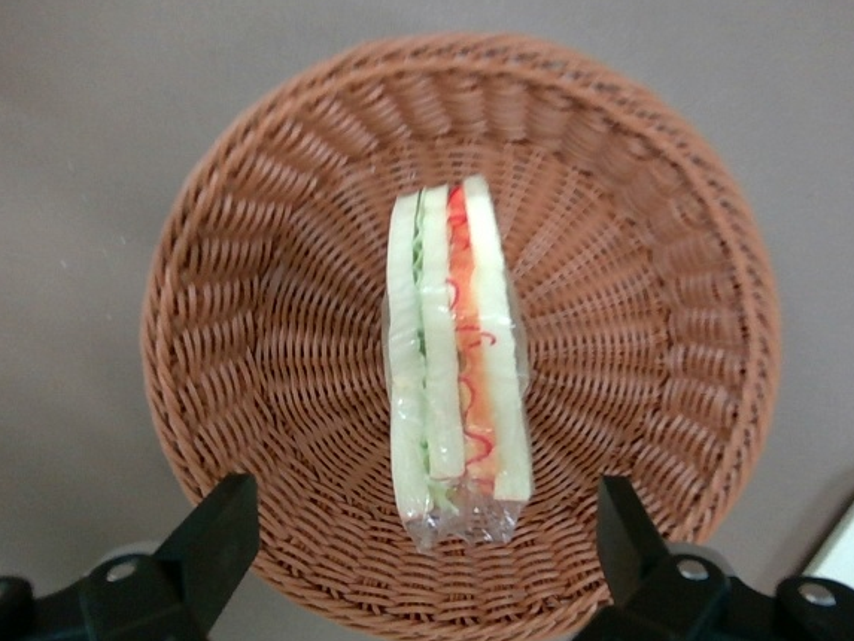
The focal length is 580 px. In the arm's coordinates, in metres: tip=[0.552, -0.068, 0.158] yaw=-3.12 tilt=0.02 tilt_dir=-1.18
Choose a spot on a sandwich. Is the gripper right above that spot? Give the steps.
Sandwich: pixel (452, 361)
Spot straight below the gripper: (440, 437)
Offset right in the picture ~ 0.003 m
Offset up in the picture ~ 0.023 m
Picture right, in the arm's axes = (cos(yaw), sin(yaw)) = (cos(-3.12), sin(-3.12)) = (-1.000, -0.022)
Picture up, in the arm's axes = (-sin(yaw), cos(yaw)) = (0.022, -1.000)
Move = offset right * picture right + offset up * picture up = 0.003 * (-1.000, -0.022) + 0.023 * (0.022, -1.000) = (-0.002, -0.023) m
Goal = tip + move = (0.552, -0.068) + (-0.002, -0.023) = (0.550, -0.091) m
Distance to move = sqrt((-0.002)**2 + (-0.023)**2) = 0.023 m
Lined up (within 0.02 m)? 0.023 >= 0.02, so no
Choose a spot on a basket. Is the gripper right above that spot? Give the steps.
Basket: pixel (263, 336)
Spot straight below the gripper: (440, 437)
Offset right in the picture ~ -0.101 m
Offset up in the picture ~ 0.014 m
Picture right, in the arm's axes = (cos(yaw), sin(yaw)) = (cos(-3.12), sin(-3.12)) = (-1.000, -0.022)
Picture up, in the arm's axes = (-sin(yaw), cos(yaw)) = (0.022, -1.000)
Move = offset right * picture right + offset up * picture up = -0.101 * (-1.000, -0.022) + 0.014 * (0.022, -1.000) = (0.101, -0.012) m
Goal = tip + move = (0.552, -0.068) + (0.101, -0.012) = (0.653, -0.080) m
Distance to move = sqrt(0.101**2 + (-0.012)**2) = 0.102 m
Lined up (within 0.02 m)? 0.102 >= 0.02, so no
